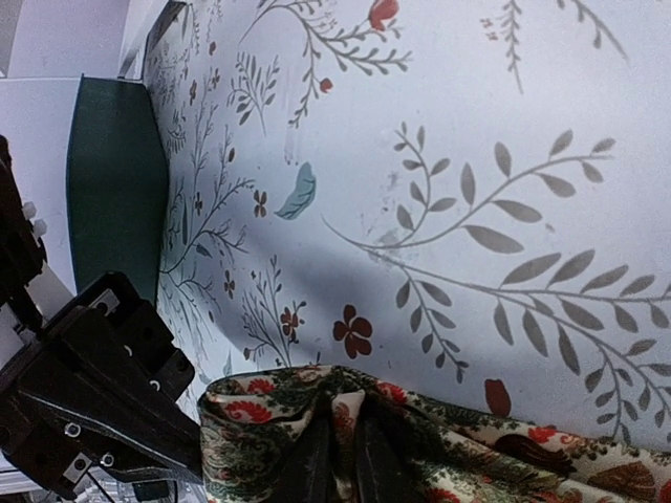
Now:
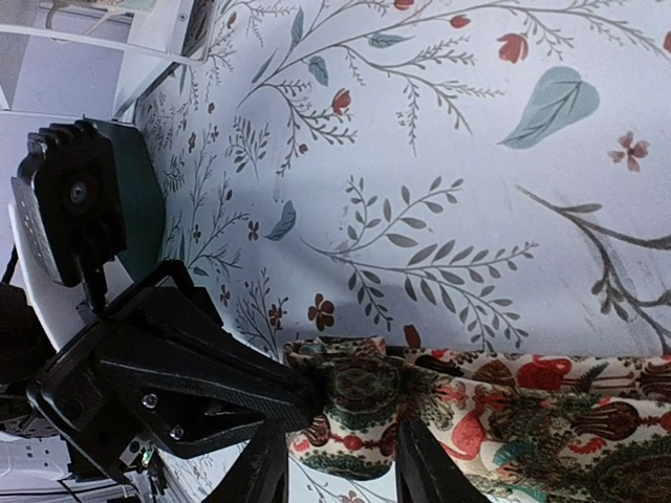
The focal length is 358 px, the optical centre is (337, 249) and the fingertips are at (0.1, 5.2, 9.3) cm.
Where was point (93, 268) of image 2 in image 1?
[7, 296]
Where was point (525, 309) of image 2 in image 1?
out of view
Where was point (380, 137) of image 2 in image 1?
[452, 61]
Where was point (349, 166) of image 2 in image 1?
[400, 108]
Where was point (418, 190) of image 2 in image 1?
[528, 152]
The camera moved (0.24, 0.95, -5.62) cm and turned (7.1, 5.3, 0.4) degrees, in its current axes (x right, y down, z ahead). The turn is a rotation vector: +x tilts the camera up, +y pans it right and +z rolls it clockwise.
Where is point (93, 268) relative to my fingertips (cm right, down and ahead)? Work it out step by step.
Same point in image 1: (7, 296)
Lens distortion: too large to triangulate
Depth by eye: about 10.8 cm
Right of the camera: about -8.7 cm
Down from the camera: about 0.7 cm
Offset = (right, down, depth) - fingertips = (-8.7, 0.7, 10.8) - (0.1, 5.2, 9.3) = (-8.8, -4.5, 1.5) cm
Would the fingertips close on that exact spot? no
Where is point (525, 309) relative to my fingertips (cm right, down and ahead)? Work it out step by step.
Same point in image 1: out of view, so can't triangulate
Depth by eye: about 9.4 cm
Right of the camera: about 5.5 cm
Down from the camera: about 1.8 cm
Offset = (right, down, depth) - fingertips = (5.5, 1.8, 9.4) - (0.1, 5.2, 9.3) = (5.4, -3.4, 0.1) cm
Would the fingertips close on that exact spot? no
